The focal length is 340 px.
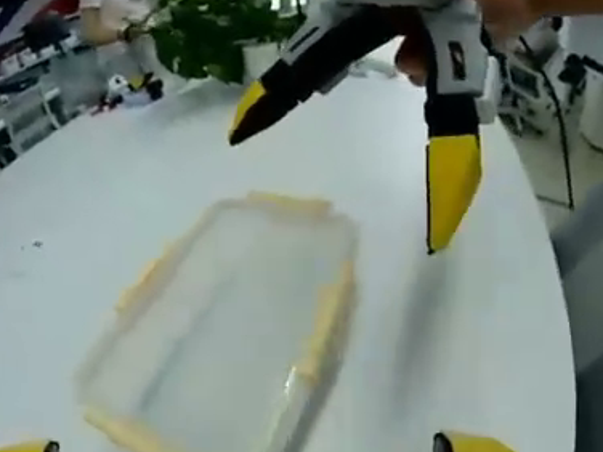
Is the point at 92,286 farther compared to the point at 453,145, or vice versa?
the point at 92,286

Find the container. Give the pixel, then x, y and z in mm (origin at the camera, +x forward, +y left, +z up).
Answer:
(218, 335), at (232, 59, -79)

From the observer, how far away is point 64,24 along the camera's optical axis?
274.6 cm

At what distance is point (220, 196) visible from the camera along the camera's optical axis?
0.385 m

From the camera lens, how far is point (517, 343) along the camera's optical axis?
0.210m

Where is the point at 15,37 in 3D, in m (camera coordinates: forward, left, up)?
(2.746, 3.455, 2.750)

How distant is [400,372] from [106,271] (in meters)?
0.281

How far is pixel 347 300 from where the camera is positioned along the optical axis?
0.831 ft

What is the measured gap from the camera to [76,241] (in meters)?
0.344

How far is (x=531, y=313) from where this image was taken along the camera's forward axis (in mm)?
230

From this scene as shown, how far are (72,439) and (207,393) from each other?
0.108 m

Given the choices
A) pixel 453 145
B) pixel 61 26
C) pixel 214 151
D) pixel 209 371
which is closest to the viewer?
pixel 453 145

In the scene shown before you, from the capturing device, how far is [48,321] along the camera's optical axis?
248 mm

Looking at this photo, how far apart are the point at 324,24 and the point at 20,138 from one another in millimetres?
2842

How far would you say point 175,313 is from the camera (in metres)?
0.250

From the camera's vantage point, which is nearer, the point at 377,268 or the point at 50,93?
the point at 377,268

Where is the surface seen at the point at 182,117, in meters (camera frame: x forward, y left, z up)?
(0.653, 0.236, 0.232)

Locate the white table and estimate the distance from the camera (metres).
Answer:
[13,316], 0.253 metres

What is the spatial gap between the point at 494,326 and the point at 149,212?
0.370 meters
